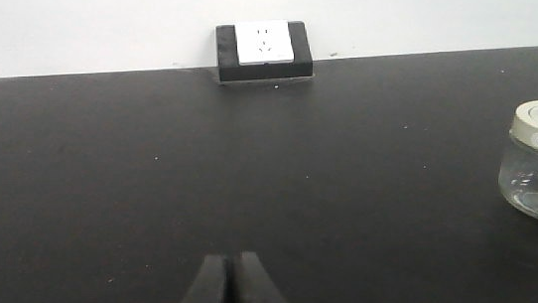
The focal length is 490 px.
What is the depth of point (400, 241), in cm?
38.1
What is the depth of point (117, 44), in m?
0.808
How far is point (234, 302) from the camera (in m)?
0.099
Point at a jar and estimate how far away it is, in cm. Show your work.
Pixel: (528, 178)
Opposite edges: (528, 102), (528, 214)
Apparent span = 214 - 102 = 112 px
Real span ≈ 9.0 cm
Distance = focal length * real span / apparent span = 490 * 9.0 / 112 = 39.4 cm
